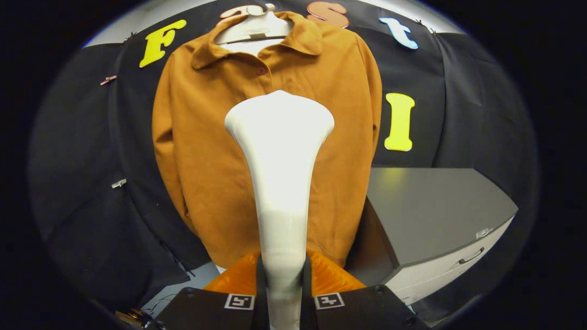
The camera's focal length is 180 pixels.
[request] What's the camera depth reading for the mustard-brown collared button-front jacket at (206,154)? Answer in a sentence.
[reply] The distance from the camera to the mustard-brown collared button-front jacket at (206,154) is 0.276 m.
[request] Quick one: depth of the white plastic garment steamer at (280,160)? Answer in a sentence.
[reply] From the viewpoint of this photo, the white plastic garment steamer at (280,160) is 0.117 m away.
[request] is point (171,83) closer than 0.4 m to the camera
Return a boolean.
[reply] true
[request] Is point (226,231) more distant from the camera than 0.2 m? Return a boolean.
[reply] true
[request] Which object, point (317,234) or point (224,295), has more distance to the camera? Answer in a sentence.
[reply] Between point (317,234) and point (224,295), the greater distance from the camera belongs to point (317,234).
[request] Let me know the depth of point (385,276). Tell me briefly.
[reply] In camera coordinates, point (385,276) has a depth of 0.163 m.
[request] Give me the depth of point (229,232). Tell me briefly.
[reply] Along the camera's viewing axis, point (229,232) is 0.316 m out.
